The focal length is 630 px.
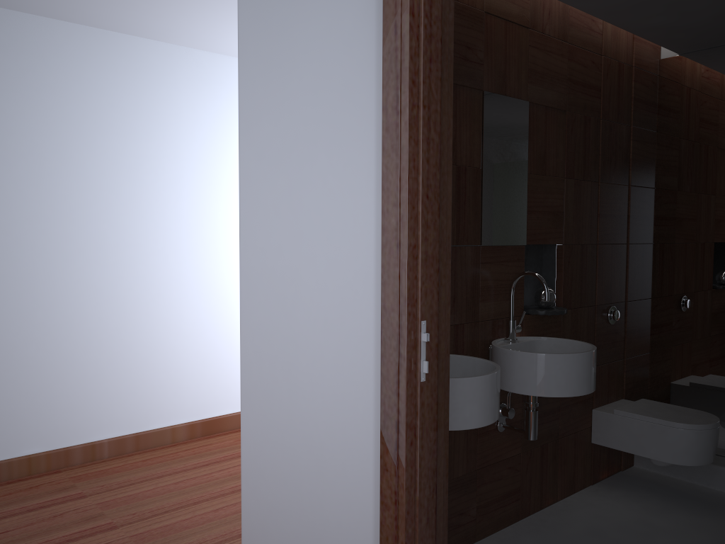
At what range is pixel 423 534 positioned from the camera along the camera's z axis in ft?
4.69

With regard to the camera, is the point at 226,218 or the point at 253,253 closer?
the point at 253,253

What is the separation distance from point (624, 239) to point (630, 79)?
2.80ft

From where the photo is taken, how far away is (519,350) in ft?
8.00

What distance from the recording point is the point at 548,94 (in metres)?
2.88

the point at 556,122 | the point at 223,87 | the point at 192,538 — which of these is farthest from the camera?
the point at 223,87

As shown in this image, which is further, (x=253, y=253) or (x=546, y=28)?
(x=546, y=28)

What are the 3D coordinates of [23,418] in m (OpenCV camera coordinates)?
(-1.83, 0.79, 3.39)

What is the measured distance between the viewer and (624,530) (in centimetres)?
280

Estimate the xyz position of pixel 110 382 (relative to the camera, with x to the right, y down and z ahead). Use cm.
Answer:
(-148, 65, 368)

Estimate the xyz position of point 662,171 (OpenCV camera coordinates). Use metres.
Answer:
(1.71, -0.57, 3.57)

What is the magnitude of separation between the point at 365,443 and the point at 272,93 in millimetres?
1023

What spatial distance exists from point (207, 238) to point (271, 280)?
2.30 meters

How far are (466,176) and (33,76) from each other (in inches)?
94.8

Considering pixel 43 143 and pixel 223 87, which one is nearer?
pixel 43 143

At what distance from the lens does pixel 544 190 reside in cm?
290

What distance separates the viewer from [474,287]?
2.60 m

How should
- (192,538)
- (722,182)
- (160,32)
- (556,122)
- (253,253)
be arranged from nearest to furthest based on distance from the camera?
(253,253) → (192,538) → (556,122) → (722,182) → (160,32)

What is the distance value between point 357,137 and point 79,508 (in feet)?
8.06

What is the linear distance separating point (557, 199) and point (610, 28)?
991 millimetres

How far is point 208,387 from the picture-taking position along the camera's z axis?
410cm

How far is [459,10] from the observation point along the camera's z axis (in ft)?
8.06

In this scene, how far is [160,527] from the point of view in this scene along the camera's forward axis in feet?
9.22
